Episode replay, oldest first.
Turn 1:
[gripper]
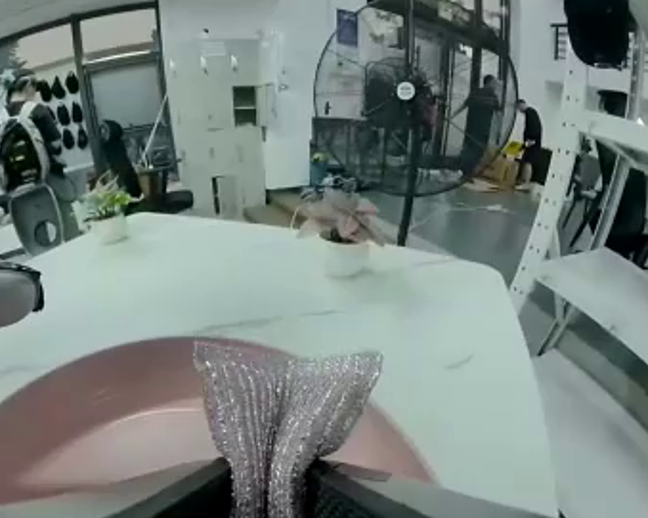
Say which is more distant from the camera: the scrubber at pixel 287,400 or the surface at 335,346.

the surface at 335,346

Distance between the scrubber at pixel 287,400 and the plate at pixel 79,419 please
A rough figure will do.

14 cm

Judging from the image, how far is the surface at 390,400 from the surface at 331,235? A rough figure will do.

18 cm

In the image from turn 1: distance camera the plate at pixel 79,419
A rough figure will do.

12 cm

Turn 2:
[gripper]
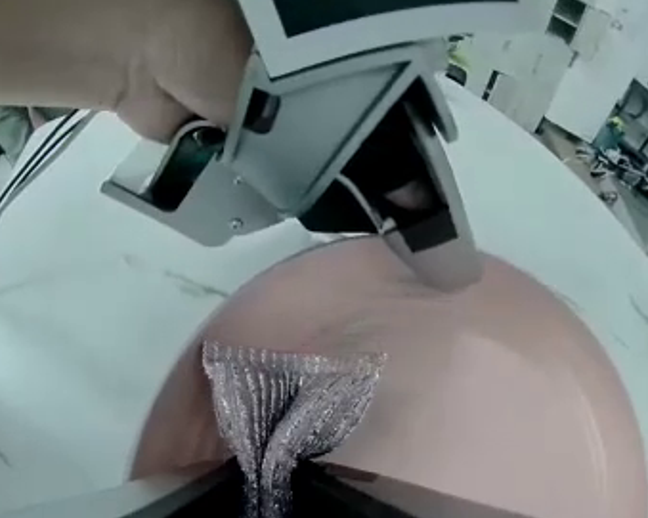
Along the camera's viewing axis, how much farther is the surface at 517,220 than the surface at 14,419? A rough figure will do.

17 cm

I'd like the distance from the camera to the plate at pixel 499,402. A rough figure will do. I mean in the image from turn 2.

14 cm

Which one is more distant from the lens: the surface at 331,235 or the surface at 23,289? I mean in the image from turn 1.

the surface at 331,235

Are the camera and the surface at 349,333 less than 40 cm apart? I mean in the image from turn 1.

yes

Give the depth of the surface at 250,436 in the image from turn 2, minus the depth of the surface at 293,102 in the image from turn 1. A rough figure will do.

-284 cm

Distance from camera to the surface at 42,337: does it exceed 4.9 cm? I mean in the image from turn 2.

yes

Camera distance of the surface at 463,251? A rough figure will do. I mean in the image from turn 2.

12 cm

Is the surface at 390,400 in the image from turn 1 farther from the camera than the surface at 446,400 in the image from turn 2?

yes

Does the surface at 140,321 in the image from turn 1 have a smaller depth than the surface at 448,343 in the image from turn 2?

no

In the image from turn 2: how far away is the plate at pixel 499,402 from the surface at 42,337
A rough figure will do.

27 cm

